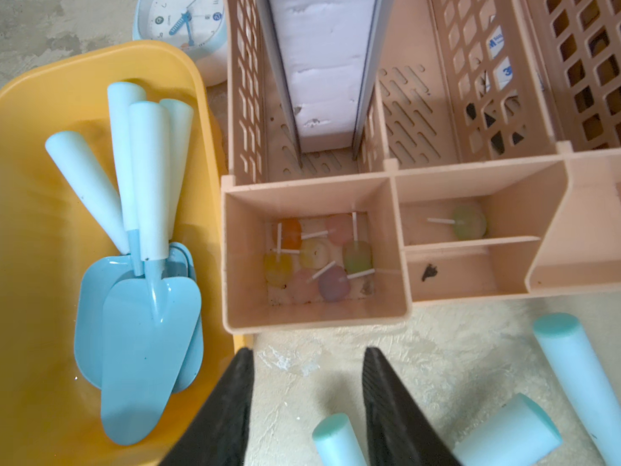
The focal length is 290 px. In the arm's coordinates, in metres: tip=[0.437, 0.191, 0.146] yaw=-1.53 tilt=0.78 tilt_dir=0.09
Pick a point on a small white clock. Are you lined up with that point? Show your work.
Small white clock: pixel (187, 14)
Spot straight below the gripper: (316, 337)
Offset right in the image ≈ -0.109 m
Offset up in the image ≈ 0.243 m
Image right, in the arm's axes = (cos(yaw), sin(yaw)) = (cos(-1.53), sin(-1.53)) = (0.041, -0.999)
Image up, in the arm's axes = (-sin(yaw), cos(yaw)) = (0.999, 0.041)
Move = offset right · image right + offset up · image up = -0.109 · (0.041, -0.999) + 0.243 · (0.999, 0.041) = (0.238, 0.119) m
Target = tip + move = (0.437, 0.191) + (0.238, 0.119) = (0.675, 0.310) m
Length of the move = √(0.238² + 0.119²) = 0.266 m
Lined up (within 0.02 m)? 0.266 ≥ 0.02, so no
